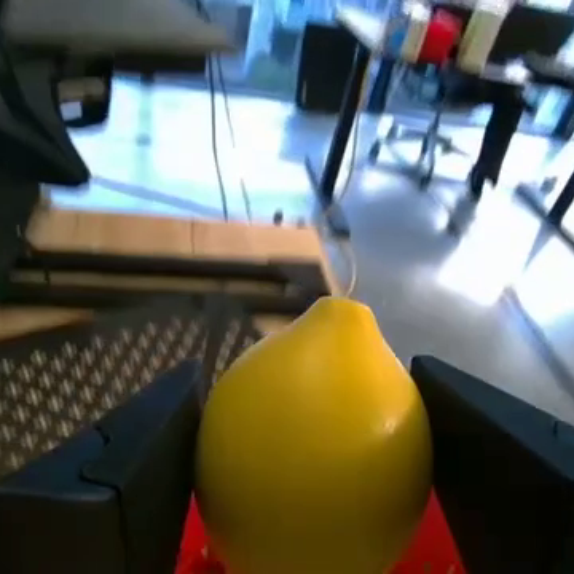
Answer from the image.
[request] How much left-right adjustment before the fingers are lined up with the yellow lemon? Answer in inches.
[reply] 0.1 in left
[request] Could you estimate how far the yellow lemon is from the camera? Answer in inches.
[reply] 3.1 in
